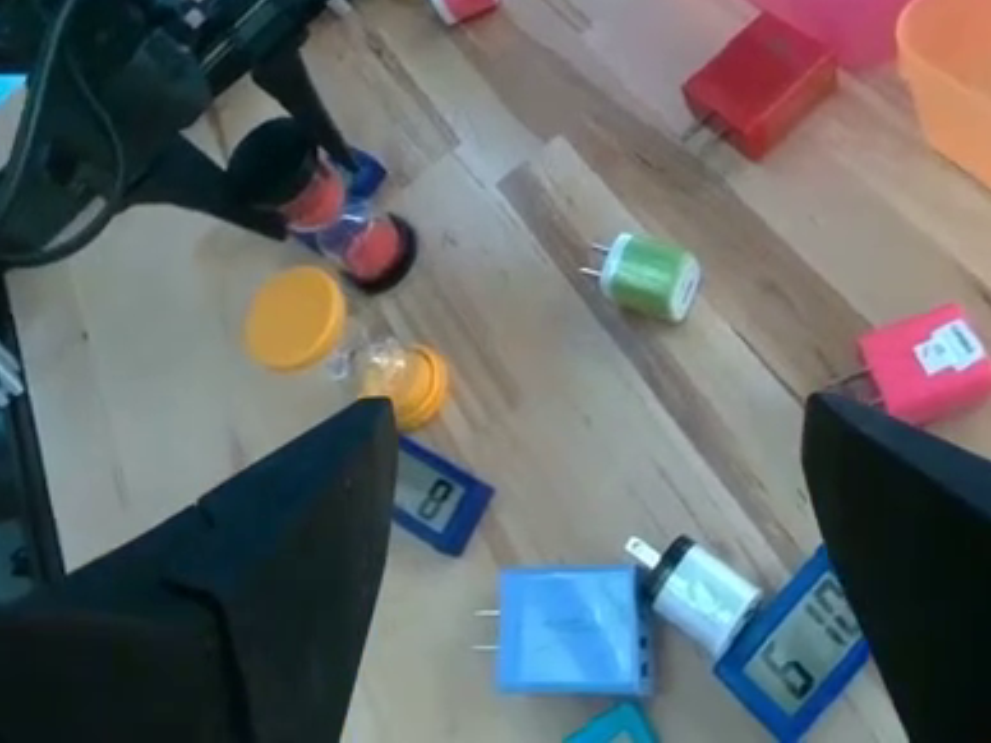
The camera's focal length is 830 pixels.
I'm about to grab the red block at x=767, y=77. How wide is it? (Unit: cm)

Best guess: 5.9 cm.

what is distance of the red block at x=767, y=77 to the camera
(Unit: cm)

37.9 cm, roughly.

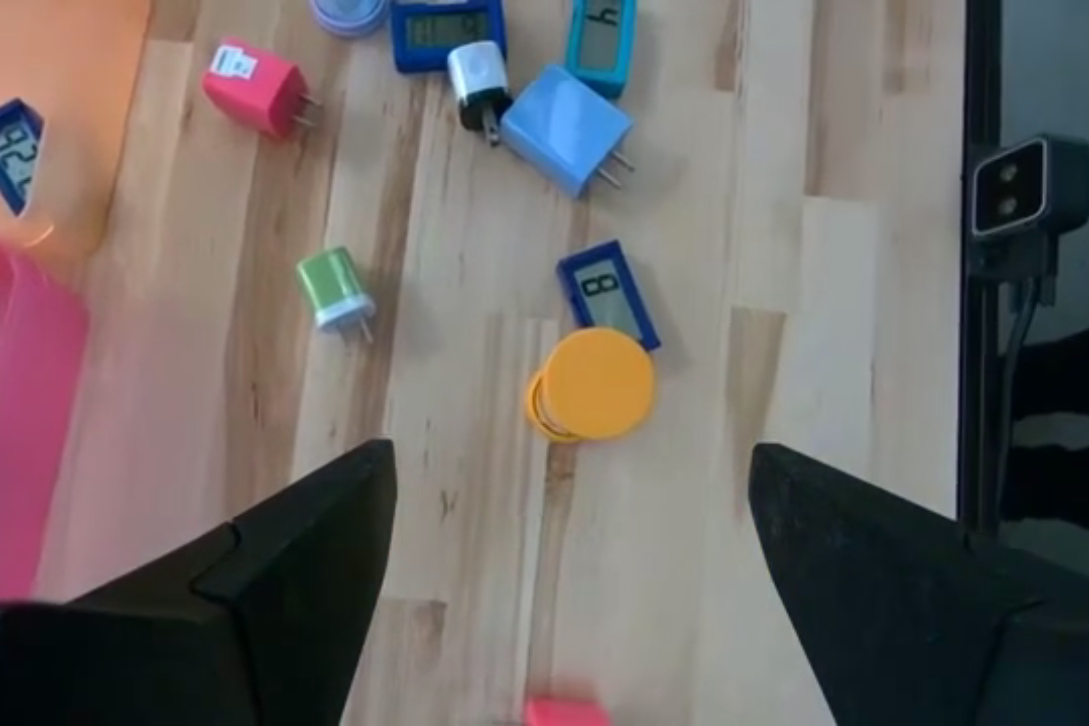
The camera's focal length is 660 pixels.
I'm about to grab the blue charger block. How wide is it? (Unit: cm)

Best guess: 5.5 cm.

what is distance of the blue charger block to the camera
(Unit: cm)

34.1 cm, roughly.

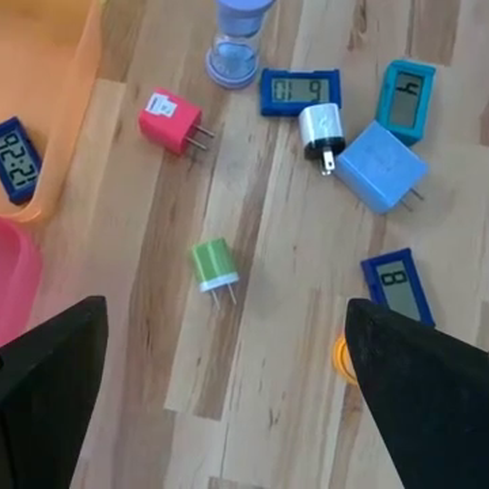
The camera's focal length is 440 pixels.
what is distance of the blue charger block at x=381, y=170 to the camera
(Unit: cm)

32.9 cm, roughly.

